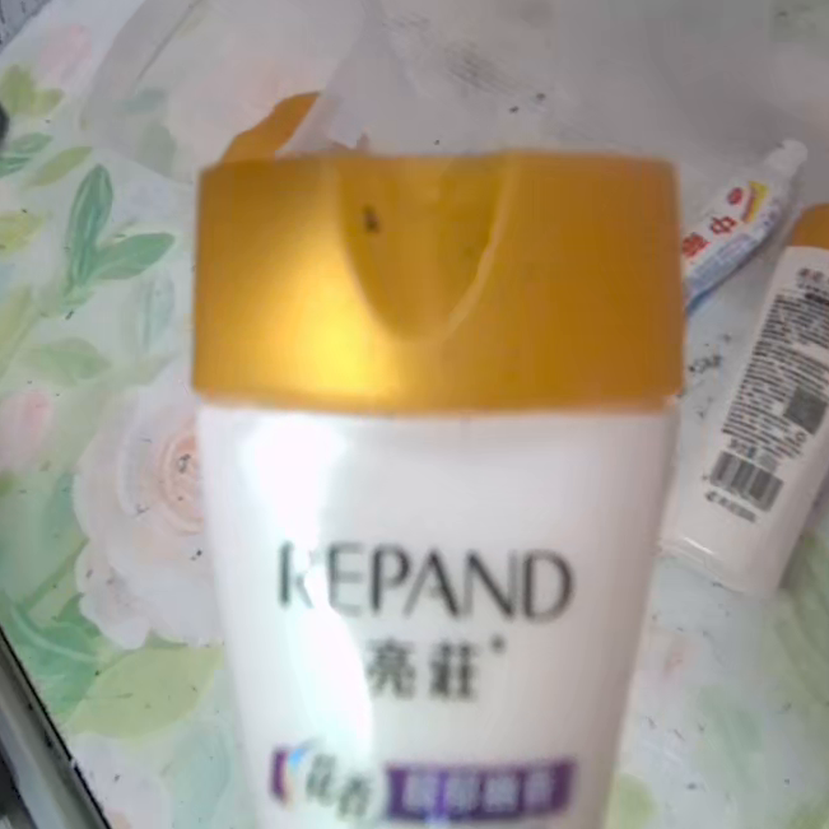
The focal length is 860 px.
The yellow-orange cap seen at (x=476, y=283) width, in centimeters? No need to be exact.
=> 2
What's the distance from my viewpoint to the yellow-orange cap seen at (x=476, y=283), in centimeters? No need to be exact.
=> 6
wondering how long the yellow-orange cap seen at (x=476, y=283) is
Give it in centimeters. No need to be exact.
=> 4
